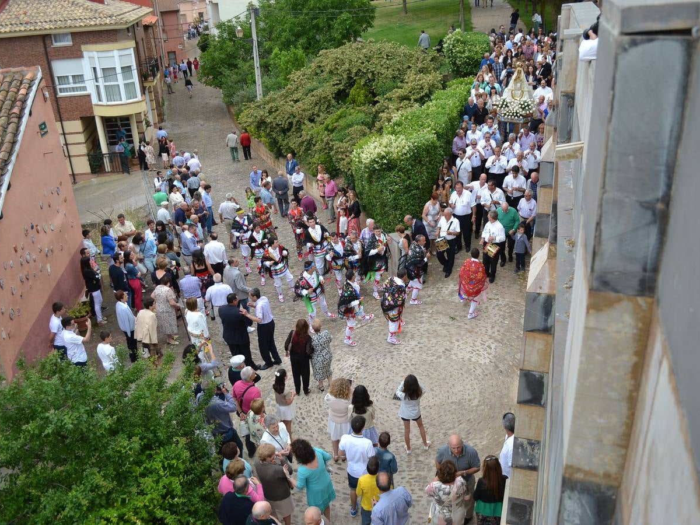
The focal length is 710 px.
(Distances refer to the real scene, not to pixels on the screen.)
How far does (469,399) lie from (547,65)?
48.7 ft

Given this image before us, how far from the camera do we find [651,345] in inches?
99.2

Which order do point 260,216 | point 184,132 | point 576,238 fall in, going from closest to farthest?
point 576,238
point 260,216
point 184,132

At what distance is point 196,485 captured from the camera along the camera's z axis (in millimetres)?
8051

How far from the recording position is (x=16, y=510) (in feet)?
23.7

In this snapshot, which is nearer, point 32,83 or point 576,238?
point 576,238

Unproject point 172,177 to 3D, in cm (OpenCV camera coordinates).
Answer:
(-545, -263, 2206)

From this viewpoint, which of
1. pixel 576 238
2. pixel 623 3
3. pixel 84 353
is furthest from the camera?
pixel 84 353

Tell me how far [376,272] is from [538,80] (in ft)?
35.1

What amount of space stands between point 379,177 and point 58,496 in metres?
11.6

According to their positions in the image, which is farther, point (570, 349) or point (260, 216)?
point (260, 216)

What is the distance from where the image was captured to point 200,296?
1378 cm

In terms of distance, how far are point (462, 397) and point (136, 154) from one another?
23.6m

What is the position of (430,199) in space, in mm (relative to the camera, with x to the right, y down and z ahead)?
(1912, -1498, 16787)

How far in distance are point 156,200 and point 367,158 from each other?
617cm

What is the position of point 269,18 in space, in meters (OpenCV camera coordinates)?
(-4.53, -13.69, 39.99)

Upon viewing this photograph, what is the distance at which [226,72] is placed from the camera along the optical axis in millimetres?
37791

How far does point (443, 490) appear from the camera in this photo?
765cm

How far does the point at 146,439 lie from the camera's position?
7860mm

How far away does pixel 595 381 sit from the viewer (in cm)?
275

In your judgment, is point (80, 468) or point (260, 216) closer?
point (80, 468)

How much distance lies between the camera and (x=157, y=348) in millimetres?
13174

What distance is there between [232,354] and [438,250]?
4.89 m
